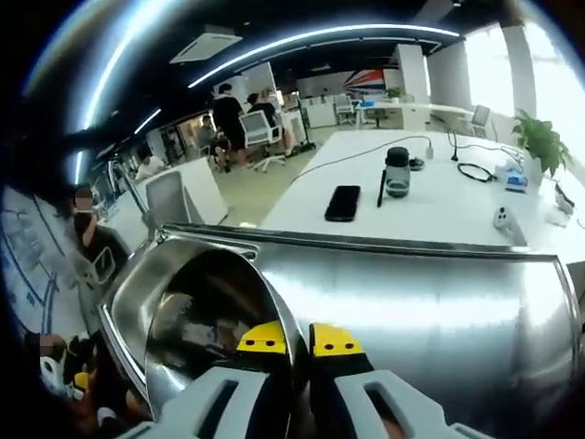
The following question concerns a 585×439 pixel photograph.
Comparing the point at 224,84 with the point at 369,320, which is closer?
the point at 369,320

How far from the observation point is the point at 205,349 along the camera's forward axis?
0.499ft

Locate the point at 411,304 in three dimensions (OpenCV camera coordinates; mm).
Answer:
(161, 115, 213)

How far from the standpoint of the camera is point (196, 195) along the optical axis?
1.838 meters

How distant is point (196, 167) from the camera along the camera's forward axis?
5.995ft

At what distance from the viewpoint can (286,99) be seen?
12.393ft

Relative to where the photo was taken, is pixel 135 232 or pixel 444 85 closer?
pixel 135 232

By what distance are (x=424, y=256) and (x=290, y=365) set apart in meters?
0.296

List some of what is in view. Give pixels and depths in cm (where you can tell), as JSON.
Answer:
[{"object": "sink", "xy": [145, 286]}, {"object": "dark jar", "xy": [397, 172], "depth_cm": 45.4}, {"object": "steel bowl", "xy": [213, 323], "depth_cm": 16.8}, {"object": "phone", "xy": [342, 204], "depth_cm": 51.0}, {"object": "white table", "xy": [443, 207], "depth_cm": 40.7}, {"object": "desk", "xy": [432, 303], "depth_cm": 20.0}]

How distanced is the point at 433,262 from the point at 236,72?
5.210 meters

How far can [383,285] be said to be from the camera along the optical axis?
254 mm

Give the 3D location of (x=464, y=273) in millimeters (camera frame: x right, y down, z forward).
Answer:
(268, 83, 211)

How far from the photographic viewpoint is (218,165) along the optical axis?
392.2cm

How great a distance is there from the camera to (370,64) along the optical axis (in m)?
3.428

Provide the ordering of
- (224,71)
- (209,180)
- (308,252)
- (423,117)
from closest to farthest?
1. (308,252)
2. (209,180)
3. (423,117)
4. (224,71)

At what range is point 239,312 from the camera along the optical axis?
160mm

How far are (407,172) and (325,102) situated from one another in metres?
4.702

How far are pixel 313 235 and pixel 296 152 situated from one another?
3443 millimetres
